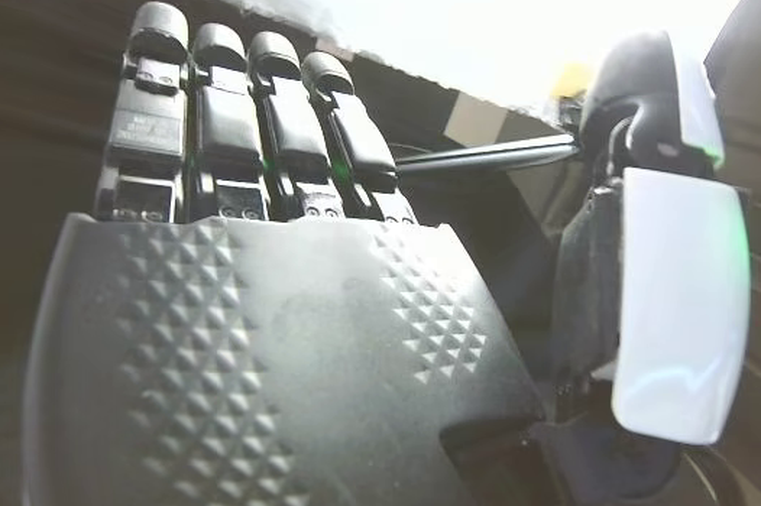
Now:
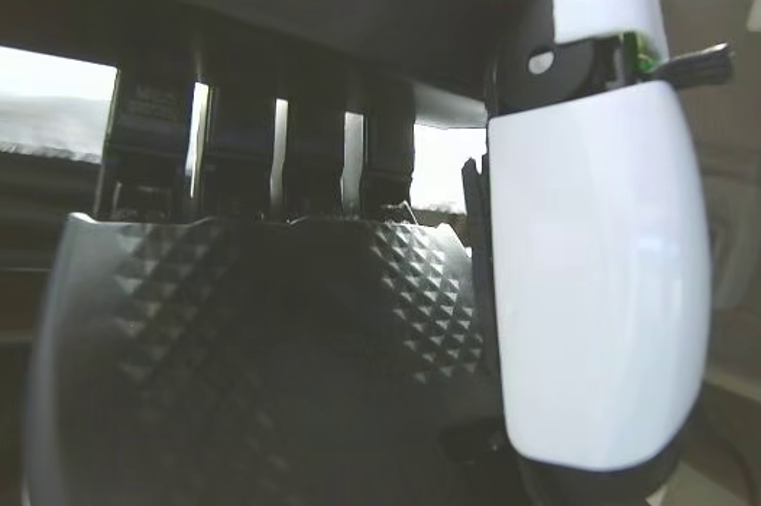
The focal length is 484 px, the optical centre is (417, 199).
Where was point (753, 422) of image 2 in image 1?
out of view
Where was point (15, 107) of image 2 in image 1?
out of view
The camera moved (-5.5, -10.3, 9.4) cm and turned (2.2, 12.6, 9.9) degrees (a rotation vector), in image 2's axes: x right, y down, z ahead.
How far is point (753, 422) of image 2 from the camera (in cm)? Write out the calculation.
In image 1: out of view, so can't triangulate
Estimated depth ≈ 152.9 cm
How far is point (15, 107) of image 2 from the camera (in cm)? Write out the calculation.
In image 1: out of view, so can't triangulate
Estimated depth ≈ 31.0 cm
